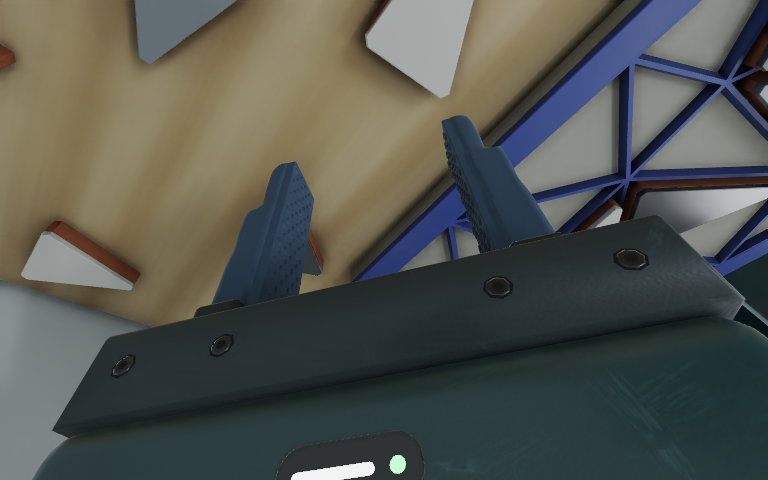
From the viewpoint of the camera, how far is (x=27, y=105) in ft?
0.66

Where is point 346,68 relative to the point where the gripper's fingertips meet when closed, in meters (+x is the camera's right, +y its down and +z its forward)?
(-0.016, -0.061, 0.047)

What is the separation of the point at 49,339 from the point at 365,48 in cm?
32.5

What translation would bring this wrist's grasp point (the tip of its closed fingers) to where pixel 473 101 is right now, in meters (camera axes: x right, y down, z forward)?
(0.057, -0.049, 0.063)

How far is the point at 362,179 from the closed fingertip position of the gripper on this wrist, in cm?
9.5

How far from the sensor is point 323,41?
187 mm

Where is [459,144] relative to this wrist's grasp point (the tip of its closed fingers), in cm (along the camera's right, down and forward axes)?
(3.0, 0.0, -2.7)

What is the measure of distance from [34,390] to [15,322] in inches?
2.26

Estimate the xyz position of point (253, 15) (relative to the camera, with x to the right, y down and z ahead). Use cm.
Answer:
(-6.4, -11.0, 17.8)

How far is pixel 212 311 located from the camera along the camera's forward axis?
8.8cm

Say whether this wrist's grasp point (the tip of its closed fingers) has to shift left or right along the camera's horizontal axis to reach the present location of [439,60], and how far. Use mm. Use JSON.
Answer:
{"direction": "right", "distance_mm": 32}

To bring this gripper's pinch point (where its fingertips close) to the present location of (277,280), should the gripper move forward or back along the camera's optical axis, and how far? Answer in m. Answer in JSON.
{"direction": "back", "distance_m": 0.044}

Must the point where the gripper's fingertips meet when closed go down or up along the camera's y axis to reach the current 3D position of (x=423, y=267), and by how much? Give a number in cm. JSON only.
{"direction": "down", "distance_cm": 3.7}

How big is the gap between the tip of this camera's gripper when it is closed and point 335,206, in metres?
0.11

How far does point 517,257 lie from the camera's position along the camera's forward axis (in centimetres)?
6.3

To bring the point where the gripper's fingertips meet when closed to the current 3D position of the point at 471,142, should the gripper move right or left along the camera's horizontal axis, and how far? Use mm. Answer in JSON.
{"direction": "right", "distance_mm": 33}

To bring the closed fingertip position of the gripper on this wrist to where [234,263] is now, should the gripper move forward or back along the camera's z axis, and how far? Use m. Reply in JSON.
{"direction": "back", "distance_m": 0.044}

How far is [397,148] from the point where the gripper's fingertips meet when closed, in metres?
0.09

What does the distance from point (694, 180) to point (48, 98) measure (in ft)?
1.28

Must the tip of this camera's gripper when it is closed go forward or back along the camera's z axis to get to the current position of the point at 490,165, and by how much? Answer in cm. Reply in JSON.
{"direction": "back", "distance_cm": 4.2}
